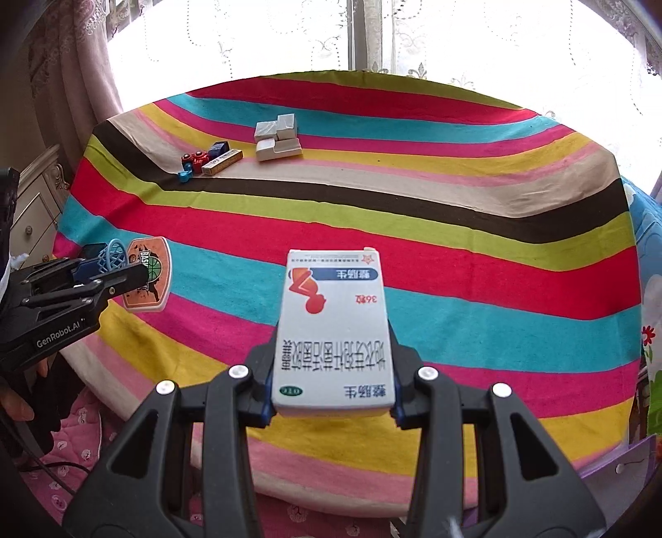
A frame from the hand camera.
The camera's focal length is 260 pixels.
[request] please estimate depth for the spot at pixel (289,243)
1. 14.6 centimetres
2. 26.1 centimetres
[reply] 2
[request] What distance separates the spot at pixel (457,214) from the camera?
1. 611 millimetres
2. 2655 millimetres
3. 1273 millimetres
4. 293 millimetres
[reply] 4
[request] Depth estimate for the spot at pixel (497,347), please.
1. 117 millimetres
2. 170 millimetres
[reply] 2
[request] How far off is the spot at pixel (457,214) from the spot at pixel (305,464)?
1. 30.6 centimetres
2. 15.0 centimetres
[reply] 1
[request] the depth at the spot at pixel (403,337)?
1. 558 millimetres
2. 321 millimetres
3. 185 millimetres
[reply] 3
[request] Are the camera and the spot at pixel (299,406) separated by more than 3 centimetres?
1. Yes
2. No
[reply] 1
